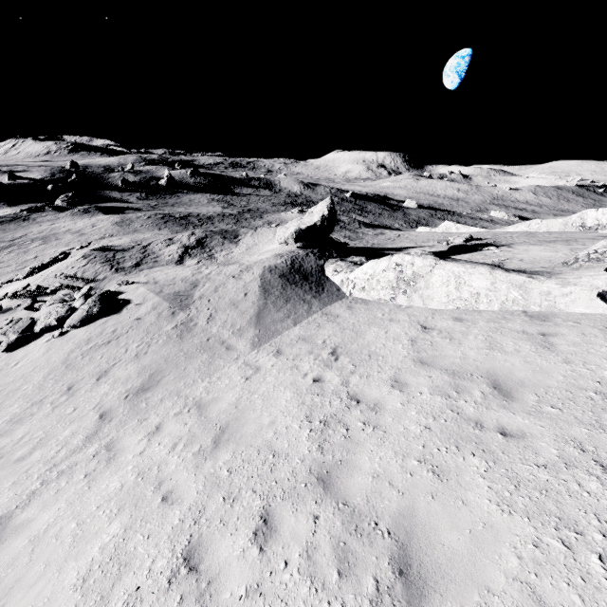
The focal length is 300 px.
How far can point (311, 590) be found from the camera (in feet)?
12.0

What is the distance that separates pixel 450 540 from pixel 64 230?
5070 centimetres

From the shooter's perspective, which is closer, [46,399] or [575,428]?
[575,428]

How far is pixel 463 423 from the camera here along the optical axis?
18.2 ft

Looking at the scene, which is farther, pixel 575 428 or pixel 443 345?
pixel 443 345

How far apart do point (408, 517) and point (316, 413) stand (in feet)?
9.46

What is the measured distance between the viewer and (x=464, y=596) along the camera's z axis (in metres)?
3.28

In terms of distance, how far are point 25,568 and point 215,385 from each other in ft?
16.1

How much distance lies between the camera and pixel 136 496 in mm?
5645

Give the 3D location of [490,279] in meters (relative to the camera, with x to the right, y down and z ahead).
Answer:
(6.43, -0.83, 10.41)

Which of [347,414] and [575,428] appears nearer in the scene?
[575,428]

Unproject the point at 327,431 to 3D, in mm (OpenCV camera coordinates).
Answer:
(494, 2606, 6199)

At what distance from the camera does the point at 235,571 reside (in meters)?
4.04

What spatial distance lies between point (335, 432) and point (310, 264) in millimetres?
11736

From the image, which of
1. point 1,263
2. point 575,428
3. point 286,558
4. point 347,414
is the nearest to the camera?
point 286,558

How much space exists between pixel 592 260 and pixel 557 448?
32.6ft

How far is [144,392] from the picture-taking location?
912 cm

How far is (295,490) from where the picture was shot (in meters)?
5.02

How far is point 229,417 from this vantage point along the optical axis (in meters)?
7.35

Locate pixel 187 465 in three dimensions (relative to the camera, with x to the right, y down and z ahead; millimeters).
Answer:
(-2343, 3261, 6121)

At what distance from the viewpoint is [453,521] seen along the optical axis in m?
4.02

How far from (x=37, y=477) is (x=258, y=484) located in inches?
215

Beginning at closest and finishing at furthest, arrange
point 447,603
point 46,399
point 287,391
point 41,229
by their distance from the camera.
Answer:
1. point 447,603
2. point 287,391
3. point 46,399
4. point 41,229
